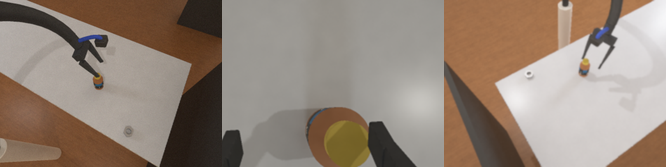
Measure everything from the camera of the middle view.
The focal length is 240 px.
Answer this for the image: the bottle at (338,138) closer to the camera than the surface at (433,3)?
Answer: Yes
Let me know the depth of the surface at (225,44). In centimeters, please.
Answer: In camera coordinates, the surface at (225,44) has a depth of 25.6 cm.
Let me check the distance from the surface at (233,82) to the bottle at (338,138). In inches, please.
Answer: The actual distance between the surface at (233,82) and the bottle at (338,138) is close to 5.9 in.
